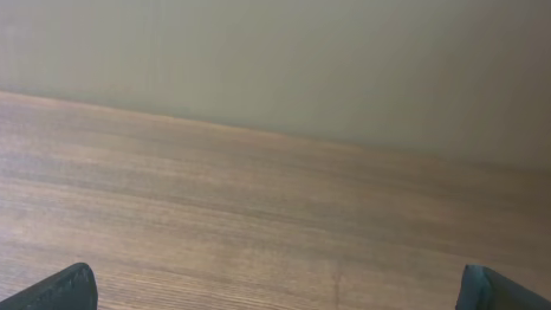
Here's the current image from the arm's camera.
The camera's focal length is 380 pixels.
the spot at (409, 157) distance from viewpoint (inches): 24
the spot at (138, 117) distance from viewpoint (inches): 24
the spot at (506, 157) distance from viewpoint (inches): 25
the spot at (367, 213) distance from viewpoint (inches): 18
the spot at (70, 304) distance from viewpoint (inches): 3
